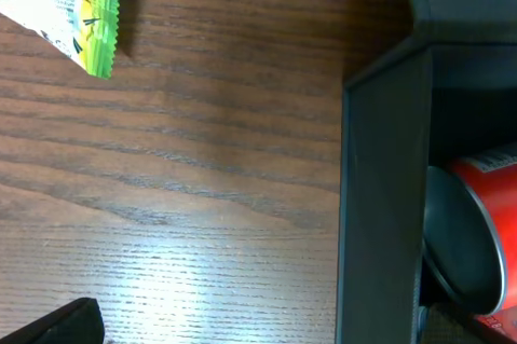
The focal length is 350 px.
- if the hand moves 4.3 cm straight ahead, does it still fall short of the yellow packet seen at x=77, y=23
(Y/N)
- Y
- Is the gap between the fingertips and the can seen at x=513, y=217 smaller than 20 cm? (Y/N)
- Y
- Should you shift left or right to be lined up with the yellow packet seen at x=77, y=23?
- Left
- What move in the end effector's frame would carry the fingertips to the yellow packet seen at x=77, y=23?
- Left 7.5 cm; up 7.2 cm; forward 8.9 cm
